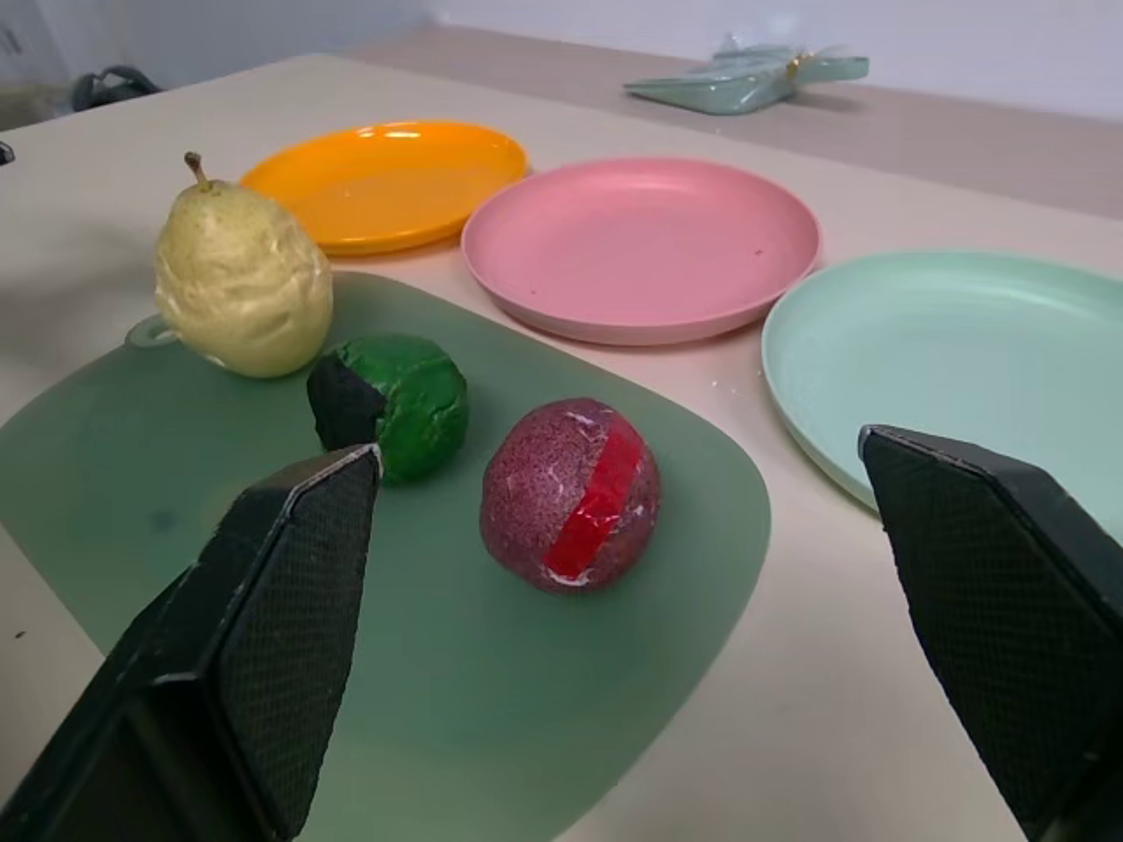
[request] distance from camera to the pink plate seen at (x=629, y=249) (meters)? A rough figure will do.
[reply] 0.40 meters
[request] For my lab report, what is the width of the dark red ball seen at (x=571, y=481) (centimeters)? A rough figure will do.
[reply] 5 centimeters
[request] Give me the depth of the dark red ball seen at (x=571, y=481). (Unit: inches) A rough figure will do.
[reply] 8 inches
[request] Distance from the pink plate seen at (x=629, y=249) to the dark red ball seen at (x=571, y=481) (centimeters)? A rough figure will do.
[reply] 24 centimeters
